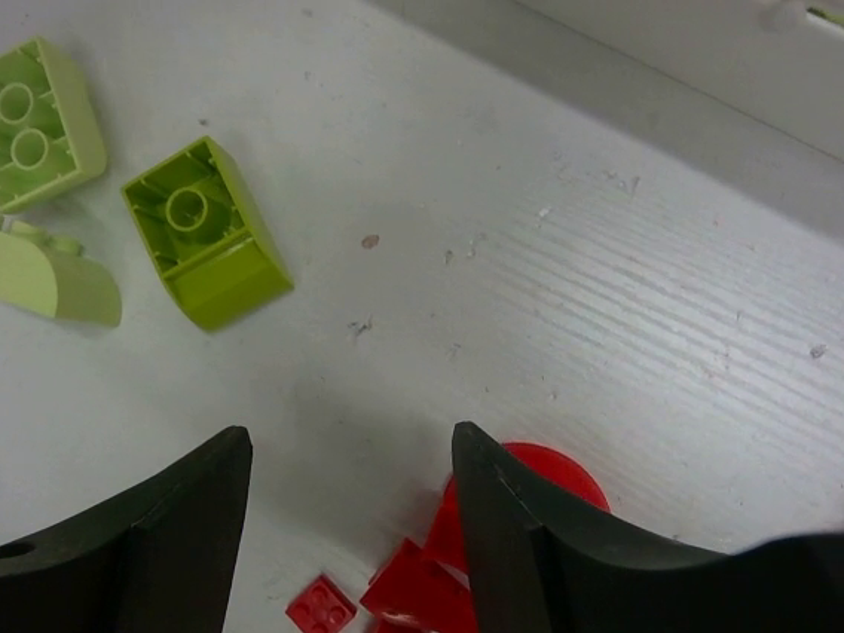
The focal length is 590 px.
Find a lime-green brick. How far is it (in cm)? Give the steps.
Location: (198, 222)
Opposite edges: (167, 159), (245, 314)
Size in the image = sqrt((245 - 167)^2 + (314 - 159)^2) = 174 px
True size ≈ 5.0 cm
Depth = focal length * true size / size in the image = 590 * 5.0 / 174 = 17.0 cm
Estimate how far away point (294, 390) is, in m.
0.185
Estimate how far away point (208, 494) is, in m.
0.110
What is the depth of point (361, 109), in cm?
18.4
